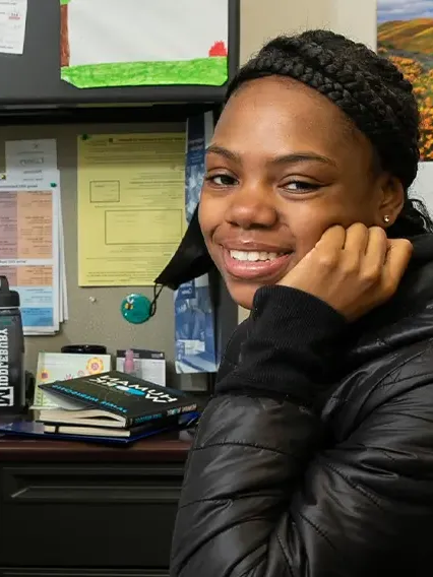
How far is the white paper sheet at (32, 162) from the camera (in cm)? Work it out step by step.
Opposite edges: (5, 159), (57, 159)
True size ≈ 10.7 cm
Size in pixels = 57 - 5 = 52 px
Focal length ≈ 1050 px
Depth = focal length * true size / size in pixels = 1050 * 10.7 / 52 = 216.1 cm
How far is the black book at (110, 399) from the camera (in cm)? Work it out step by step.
Opposite edges: (49, 396), (192, 397)
True size ≈ 23.9 cm
Size in pixels = sqrt((192 - 49)^2 + (397 - 396)^2) = 143 px
Depth = focal length * true size / size in pixels = 1050 * 23.9 / 143 = 175.5 cm
